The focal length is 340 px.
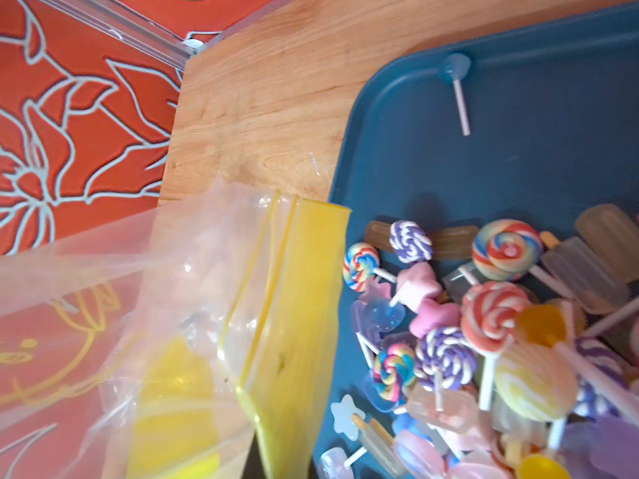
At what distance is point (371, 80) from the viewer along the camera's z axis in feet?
0.75

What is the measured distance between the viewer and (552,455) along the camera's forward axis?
114 mm

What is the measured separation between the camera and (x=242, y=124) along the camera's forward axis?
358mm

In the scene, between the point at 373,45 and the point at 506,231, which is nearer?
the point at 506,231

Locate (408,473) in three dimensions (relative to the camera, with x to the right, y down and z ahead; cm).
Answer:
(4.3, 11.0, 18.1)

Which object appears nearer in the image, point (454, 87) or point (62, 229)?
point (454, 87)

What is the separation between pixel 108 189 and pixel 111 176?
0.062 ft

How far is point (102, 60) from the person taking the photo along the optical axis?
465 mm

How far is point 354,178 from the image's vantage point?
23.5cm

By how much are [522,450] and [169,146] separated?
1.699 ft

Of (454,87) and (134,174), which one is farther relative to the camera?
(134,174)

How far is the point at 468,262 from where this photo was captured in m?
0.17

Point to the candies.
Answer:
(517, 358)

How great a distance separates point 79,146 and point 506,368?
56.0 cm

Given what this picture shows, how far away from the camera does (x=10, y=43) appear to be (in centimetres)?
39.0

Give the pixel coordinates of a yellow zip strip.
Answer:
(305, 331)

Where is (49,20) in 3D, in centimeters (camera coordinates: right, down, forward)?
(-36.3, -27.4, 41.4)

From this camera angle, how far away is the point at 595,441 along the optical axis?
4.21 inches

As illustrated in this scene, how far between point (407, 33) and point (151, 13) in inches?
15.49
